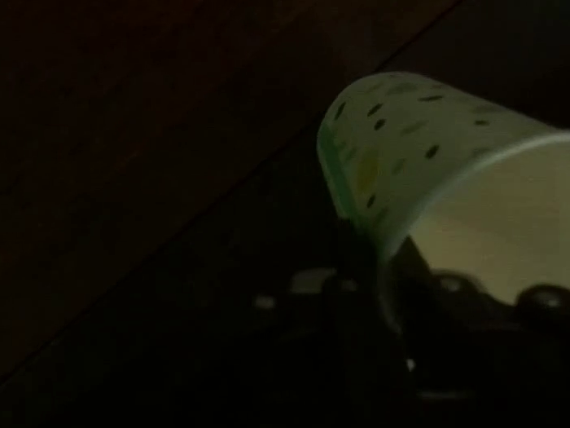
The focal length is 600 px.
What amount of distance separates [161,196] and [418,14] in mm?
128

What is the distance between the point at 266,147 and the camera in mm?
250

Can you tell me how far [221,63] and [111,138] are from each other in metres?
0.053

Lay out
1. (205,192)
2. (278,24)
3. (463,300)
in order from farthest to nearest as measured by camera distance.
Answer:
(205,192), (278,24), (463,300)

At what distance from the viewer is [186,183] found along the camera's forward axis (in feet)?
0.823

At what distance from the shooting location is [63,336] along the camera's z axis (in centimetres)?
27.6

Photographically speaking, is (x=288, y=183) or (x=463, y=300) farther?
(x=288, y=183)

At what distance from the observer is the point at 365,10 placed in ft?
0.753

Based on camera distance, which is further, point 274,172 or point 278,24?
point 274,172

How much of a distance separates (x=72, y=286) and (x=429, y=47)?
0.184 meters

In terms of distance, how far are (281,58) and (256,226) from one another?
7.6cm

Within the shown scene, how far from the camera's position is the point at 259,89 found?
0.236 m

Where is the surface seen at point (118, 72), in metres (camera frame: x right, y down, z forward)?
(-0.063, -0.053, 0.222)

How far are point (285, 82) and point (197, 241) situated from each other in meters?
0.081

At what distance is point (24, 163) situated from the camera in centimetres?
23.2

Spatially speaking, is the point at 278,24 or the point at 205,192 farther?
the point at 205,192

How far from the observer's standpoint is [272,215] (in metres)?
0.267

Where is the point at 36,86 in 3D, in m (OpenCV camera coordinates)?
(-0.093, -0.048, 0.218)

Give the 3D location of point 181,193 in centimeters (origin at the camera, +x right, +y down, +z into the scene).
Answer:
(-4.4, -0.9, 25.3)

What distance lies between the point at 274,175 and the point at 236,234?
0.033 m

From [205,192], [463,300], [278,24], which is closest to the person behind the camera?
[463,300]

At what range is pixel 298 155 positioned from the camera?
0.833ft

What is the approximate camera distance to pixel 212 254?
27.1 centimetres
